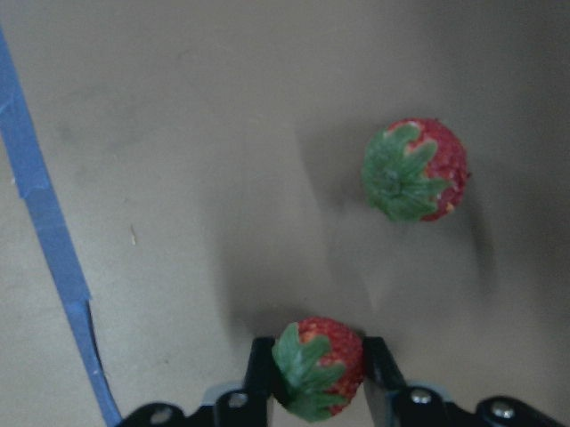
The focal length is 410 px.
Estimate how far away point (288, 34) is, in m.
0.133
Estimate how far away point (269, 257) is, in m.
0.147
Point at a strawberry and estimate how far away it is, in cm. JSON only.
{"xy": [414, 169], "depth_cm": 11.4}
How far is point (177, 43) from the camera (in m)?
0.131
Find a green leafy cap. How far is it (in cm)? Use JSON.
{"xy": [398, 189], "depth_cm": 11.8}
